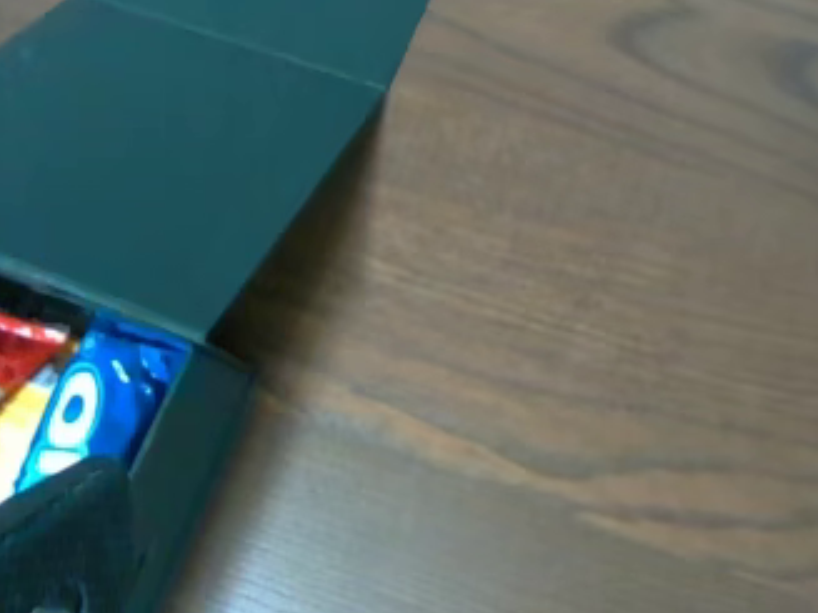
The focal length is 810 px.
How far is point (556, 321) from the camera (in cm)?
41.5
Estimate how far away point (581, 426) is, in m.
0.398
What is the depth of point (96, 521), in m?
0.088
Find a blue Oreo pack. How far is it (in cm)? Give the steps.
Location: (128, 361)
Edge pixels: (53, 390), (141, 438)
Size in pixels = sqrt((141 - 53)^2 + (438 - 390)^2) = 100 px
Real size ≈ 4.2 cm
Depth = focal length * real size / size in pixels = 810 * 4.2 / 100 = 34.0 cm
